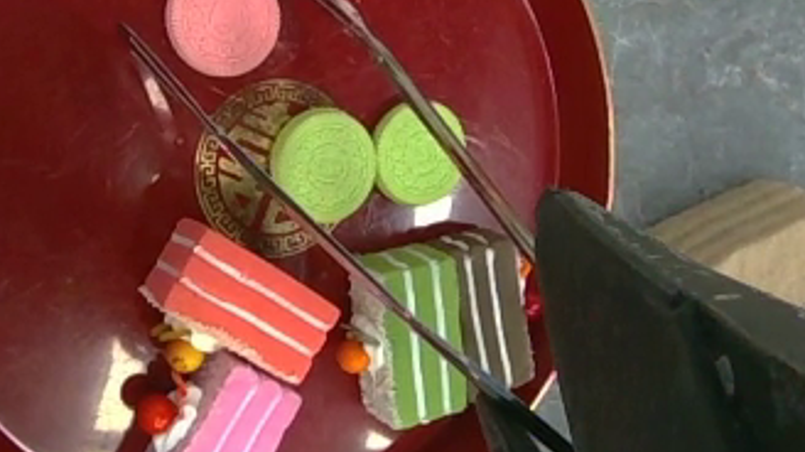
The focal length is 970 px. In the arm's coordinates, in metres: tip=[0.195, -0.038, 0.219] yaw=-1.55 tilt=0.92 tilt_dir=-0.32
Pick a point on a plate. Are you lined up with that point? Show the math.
Plate: at (18, 104)
Going straight down, the gripper lands at: (25, 138)
Offset right in the image ≈ -0.003 m
Offset up in the image ≈ 0.012 m
Image right, in the arm's axes = (cos(yaw), sin(yaw)) = (cos(-1.55), sin(-1.55)) = (0.021, -1.000)
Image up, in the arm's axes = (-sin(yaw), cos(yaw)) = (1.000, 0.021)
Move = offset right × image right + offset up × image up = -0.003 × (0.021, -1.000) + 0.012 × (1.000, 0.021) = (0.012, 0.003) m
Goal = tip + move = (0.195, -0.038) + (0.012, 0.003) = (0.207, -0.035) m
Length of the move = √(0.012² + 0.003²) = 0.012 m
Lined up (within 0.02 m)? 0.012 < 0.02, so yes
